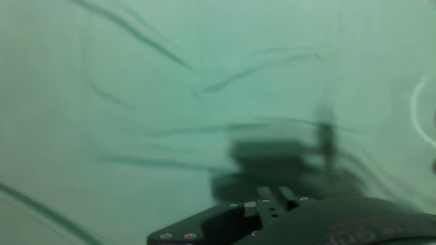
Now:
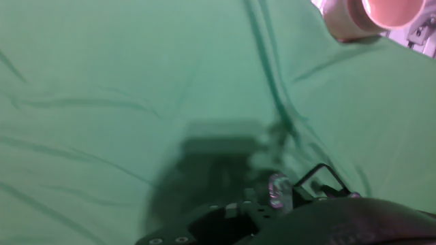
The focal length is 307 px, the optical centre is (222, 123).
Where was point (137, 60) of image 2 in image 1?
[287, 15]
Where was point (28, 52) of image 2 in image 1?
[194, 47]
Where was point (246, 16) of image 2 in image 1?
out of view
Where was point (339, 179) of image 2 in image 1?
out of view
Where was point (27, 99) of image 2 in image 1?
[207, 88]
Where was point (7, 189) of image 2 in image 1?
[216, 172]
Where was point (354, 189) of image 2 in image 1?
out of view
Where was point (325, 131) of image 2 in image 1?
out of view
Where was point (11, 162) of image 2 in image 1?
[212, 147]
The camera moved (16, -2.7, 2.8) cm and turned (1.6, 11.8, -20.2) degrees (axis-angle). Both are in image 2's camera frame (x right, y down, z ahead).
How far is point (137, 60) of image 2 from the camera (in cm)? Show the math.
Same point in image 1: (287, 15)
Lens distortion: small
Without the rotation = (287, 15) rotated by (-1.6, -11.8, 20.2) degrees = (254, 45)
Shift in x = 254 - 137 = 117 px
Pixels from centre = 254 - 222 = 32 px
Depth = (focal length * move right - pixels from centre * move ahead) / shift = (307 * 16 - 32 * 2.8) / 117 = (4912 - 89.6) / 117 = 4822.4 / 117 = 41.2 cm
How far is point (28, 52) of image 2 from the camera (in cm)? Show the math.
Same point in image 1: (194, 47)
Lens distortion: small
Without the rotation = (194, 47) rotated by (-1.6, -11.8, 20.2) degrees = (158, 37)
Shift in x = 158 - 28 = 130 px
Pixels from centre = 158 - 222 = -64 px
Depth = (focal length * move right - pixels from centre * move ahead) / shift = (307 * 16 - (-64) * 2.8) / 130 = (4912 - (-179.2)) / 130 = 5091.2 / 130 = 39.2 cm
